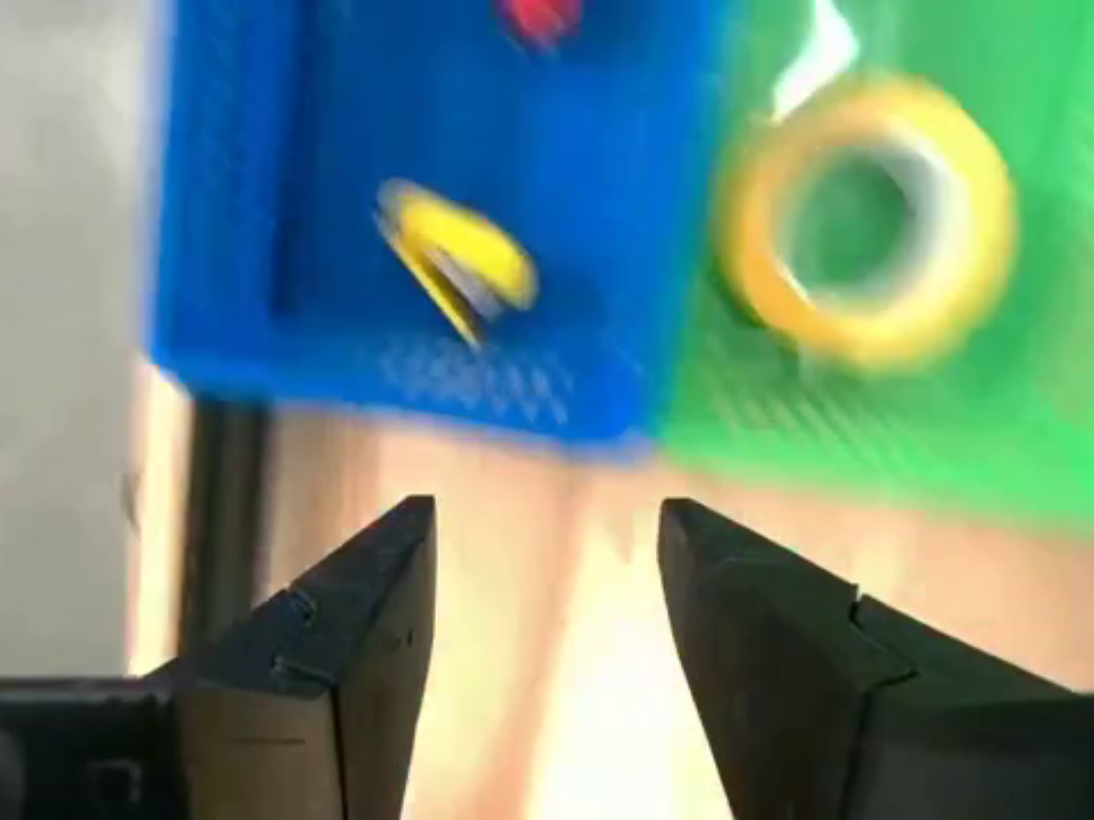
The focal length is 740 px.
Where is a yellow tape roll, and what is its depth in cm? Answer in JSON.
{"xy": [869, 217], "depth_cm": 18.1}
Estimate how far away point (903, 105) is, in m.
0.165
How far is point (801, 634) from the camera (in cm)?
6.8
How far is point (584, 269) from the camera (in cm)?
20.3
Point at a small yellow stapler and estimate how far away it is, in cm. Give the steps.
Position in the image: (454, 253)
Edge pixels: (417, 279), (488, 222)
Span in pixels = sqrt((488 - 417)**2 + (279 - 222)**2) = 91 px
Real span ~ 2.4 cm
Distance from the camera = focal length * real span / span in pixels = 740 * 2.4 / 91 = 19.5 cm
